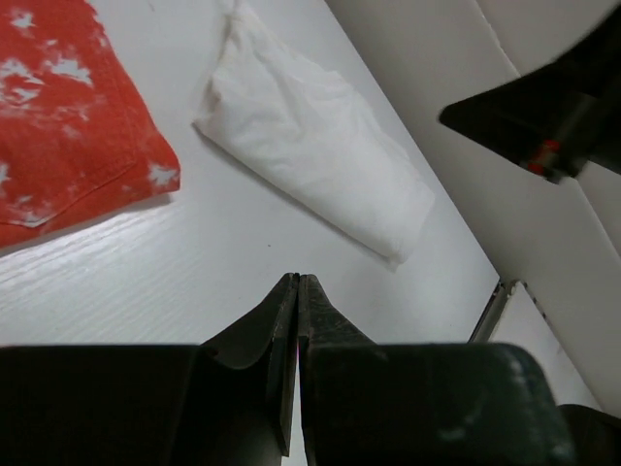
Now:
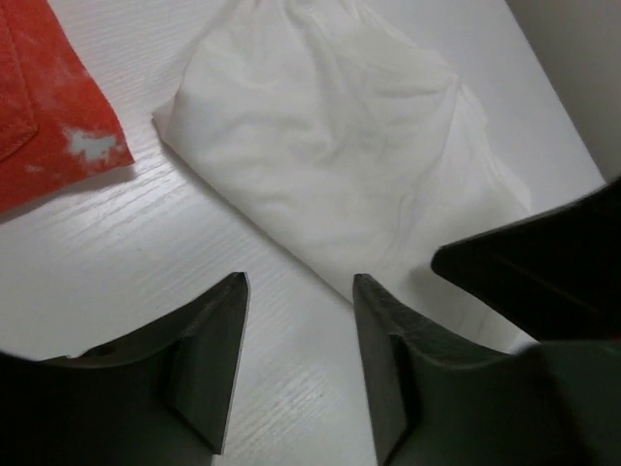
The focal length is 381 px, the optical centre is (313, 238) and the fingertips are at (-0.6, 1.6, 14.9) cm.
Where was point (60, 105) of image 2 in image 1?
[149, 148]
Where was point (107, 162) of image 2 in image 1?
[166, 187]
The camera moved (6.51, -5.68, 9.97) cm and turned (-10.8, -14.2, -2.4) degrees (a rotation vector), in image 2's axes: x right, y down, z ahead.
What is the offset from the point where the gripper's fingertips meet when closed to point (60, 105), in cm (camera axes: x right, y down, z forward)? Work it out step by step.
Match in image 1: (149, 148)
Lens distortion: small
Corrected for the turn = (149, 148) rotated by (10.8, 14.2, 2.4) degrees = (251, 72)
Shift in x = 251 - 60 = 191 px
Pixels from centre = 251 - 313 = -62 px
Depth = (focal length * move right - pixels from centre * move ahead) / shift = (381 * 6.51 - (-62) * 9.97) / 191 = (2480.31 - (-618.14)) / 191 = 3098.45 / 191 = 16.2 cm
Right of the camera = (x - centre x) * depth / focal length = (60 - 313) * 16.2 / 381 = -10.8 cm
Down from the camera = (y - centre y) * depth / focal length = (105 - 238) * 16.2 / 381 = -5.7 cm
From the fingertips = (right, down, depth) - fingertips = (-10.8, -5.7, 16.2) - (-0.6, 1.6, 14.9) = (-10.2, -7.3, 1.3) cm
Would closing now pinch that exact spot? no
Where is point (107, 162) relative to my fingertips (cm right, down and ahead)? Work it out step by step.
Match in image 1: (166, 187)
Lens distortion: small
Corrected for the turn = (166, 187) rotated by (10.8, 14.2, 2.4) degrees = (267, 112)
Shift in x = 267 - 107 = 160 px
Pixels from centre = 267 - 313 = -46 px
Depth = (focal length * move right - pixels from centre * move ahead) / shift = (381 * 6.51 - (-46) * 9.97) / 160 = (2480.31 - (-458.62)) / 160 = 2938.93 / 160 = 18.4 cm
Right of the camera: about -10.1 cm
Down from the camera: about -3.7 cm
From the fingertips = (right, down, depth) - fingertips = (-10.1, -3.7, 18.4) - (-0.6, 1.6, 14.9) = (-9.5, -5.3, 3.5) cm
Would closing now pinch that exact spot? no
